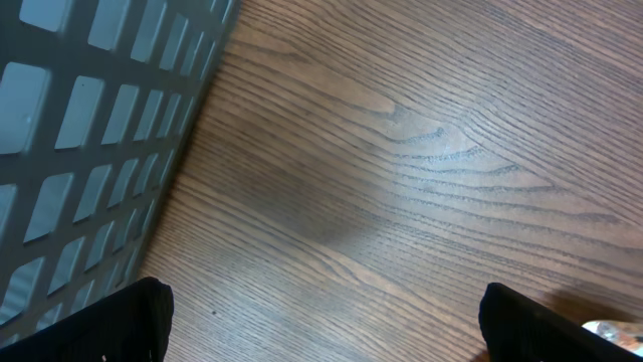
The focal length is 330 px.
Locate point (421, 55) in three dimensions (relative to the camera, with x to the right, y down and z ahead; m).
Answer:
(0.072, -0.092, 0.236)

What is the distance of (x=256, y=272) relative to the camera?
0.268 m

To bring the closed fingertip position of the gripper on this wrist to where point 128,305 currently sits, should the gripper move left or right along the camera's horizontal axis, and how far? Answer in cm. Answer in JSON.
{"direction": "left", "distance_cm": 4.7}

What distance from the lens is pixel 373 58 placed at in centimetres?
23.9

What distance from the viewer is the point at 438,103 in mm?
240

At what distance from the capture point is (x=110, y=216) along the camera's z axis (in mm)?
179

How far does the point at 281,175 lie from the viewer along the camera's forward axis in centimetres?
25.5

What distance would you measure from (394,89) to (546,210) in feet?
0.481

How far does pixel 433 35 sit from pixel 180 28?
0.558 feet

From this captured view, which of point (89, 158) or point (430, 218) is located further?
point (430, 218)

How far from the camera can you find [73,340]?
6.2 centimetres

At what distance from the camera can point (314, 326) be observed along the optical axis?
0.271 meters

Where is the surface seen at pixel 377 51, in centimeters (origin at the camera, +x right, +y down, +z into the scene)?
(4.0, -9.5, 23.8)

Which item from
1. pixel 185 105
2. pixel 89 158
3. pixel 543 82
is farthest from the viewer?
pixel 543 82

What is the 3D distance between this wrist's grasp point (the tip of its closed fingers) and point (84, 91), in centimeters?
10.9

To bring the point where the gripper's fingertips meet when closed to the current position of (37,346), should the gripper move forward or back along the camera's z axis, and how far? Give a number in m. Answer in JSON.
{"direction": "back", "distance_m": 0.038}

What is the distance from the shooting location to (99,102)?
0.412 feet

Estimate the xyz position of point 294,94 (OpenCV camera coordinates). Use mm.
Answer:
(-21, -66, 246)

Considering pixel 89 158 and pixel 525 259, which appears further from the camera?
pixel 525 259

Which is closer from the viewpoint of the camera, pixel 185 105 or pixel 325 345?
pixel 185 105

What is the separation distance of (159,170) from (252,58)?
0.346 feet

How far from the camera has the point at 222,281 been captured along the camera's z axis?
0.890 feet

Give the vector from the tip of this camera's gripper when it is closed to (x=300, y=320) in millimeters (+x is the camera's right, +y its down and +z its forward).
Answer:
(-17, 81, 176)

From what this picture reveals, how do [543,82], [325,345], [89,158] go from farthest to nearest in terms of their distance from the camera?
[325,345] > [543,82] > [89,158]

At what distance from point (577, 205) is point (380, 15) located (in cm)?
20.4

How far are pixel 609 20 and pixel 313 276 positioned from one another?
11.09 inches

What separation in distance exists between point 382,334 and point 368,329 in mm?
12
